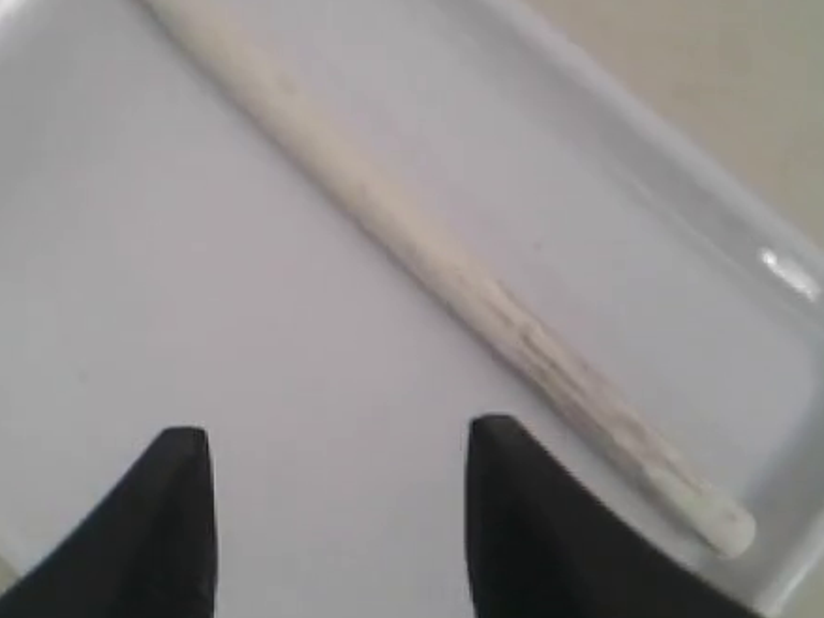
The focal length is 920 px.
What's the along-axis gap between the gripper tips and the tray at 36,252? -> 5.3 in
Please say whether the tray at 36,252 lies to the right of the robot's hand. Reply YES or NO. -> NO
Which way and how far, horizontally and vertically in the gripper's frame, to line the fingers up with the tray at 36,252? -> left: 3.1 in and down: 0.8 in
